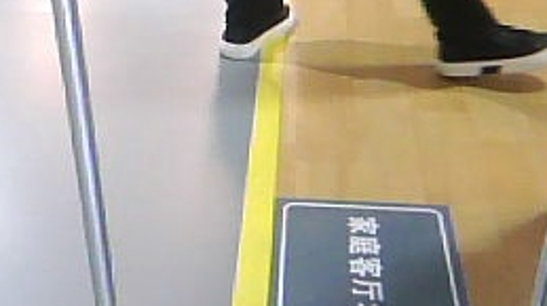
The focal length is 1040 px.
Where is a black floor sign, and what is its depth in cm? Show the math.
Pixel: (368, 273)
Edges: (275, 285), (463, 294)
Span in pixels = sqrt((463 - 275)^2 + (294 - 285)^2) = 188 px
Actual span: about 28.9 cm
Depth = focal length * actual span / span in pixels = 1040 * 28.9 / 188 = 159.9 cm
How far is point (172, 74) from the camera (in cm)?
225.9
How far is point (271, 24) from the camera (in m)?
2.317
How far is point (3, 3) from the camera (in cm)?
256.0
